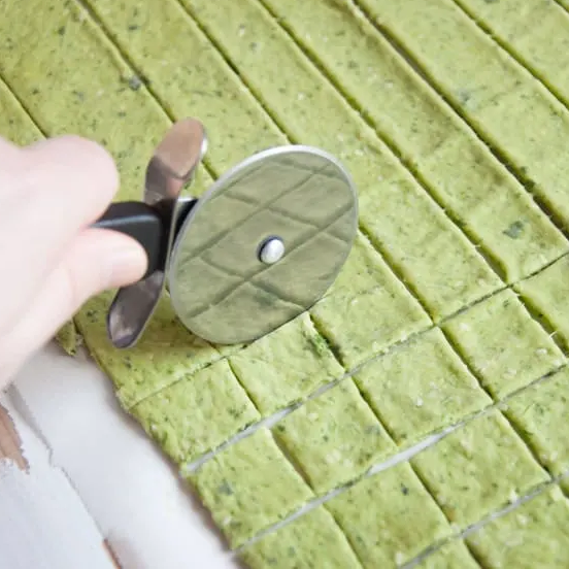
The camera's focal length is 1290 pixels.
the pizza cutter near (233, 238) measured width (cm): 7.1
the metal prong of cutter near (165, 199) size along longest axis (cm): 6.9
